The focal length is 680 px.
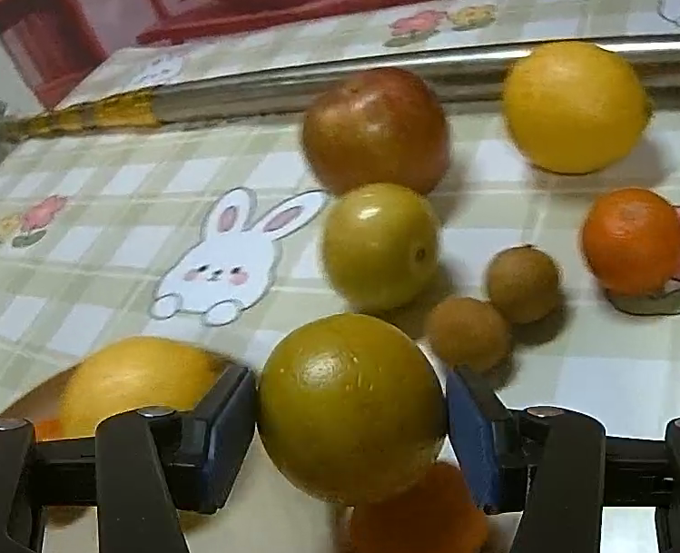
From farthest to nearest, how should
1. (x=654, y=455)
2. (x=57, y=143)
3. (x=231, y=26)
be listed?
1. (x=231, y=26)
2. (x=57, y=143)
3. (x=654, y=455)

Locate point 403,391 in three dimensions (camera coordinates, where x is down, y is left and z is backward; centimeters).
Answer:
(2.3, -1.2, -13.3)

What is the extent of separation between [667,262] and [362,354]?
128mm

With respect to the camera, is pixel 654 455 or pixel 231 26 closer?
pixel 654 455

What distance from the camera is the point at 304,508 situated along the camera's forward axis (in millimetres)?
204

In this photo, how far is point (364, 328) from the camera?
0.140 m

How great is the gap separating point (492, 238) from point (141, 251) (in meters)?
0.202

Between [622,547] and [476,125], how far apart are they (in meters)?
0.227

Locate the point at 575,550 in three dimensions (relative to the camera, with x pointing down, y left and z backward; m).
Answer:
(0.028, -0.024, -0.063)

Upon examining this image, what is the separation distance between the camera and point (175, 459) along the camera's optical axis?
10.2 centimetres

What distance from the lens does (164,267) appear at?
13.92 inches

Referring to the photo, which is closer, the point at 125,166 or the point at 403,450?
the point at 403,450

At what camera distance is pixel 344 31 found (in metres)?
0.493

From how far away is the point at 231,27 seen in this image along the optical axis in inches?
30.78

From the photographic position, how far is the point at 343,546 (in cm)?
18.1

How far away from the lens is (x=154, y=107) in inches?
18.63

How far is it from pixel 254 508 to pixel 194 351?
0.189 feet

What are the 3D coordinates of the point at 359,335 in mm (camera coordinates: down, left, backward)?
(12, -4, -138)

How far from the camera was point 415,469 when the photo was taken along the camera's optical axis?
0.135m

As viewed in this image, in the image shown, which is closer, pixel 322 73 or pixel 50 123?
pixel 322 73

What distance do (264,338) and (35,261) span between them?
216 millimetres

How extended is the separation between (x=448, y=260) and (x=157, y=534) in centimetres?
22.2

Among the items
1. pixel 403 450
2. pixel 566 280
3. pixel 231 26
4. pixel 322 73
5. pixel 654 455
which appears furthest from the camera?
pixel 231 26
